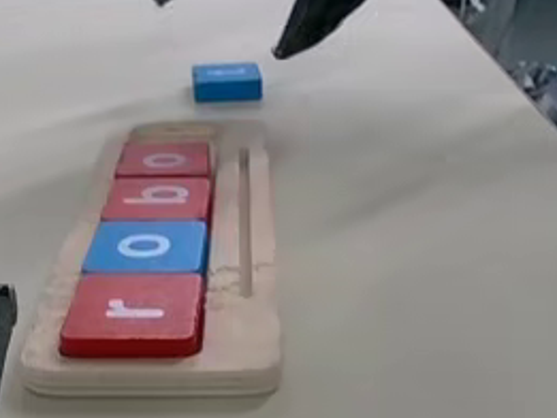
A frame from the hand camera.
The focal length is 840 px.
- Need the farther of the red block near 124,316 and the blue block near 144,248 from the camera.
A: the red block B: the blue block
- B: the blue block
- How wide does the hand have to open to take the red block near 124,316?
A: 3.2cm B: 1.5cm
- A: 3.2cm
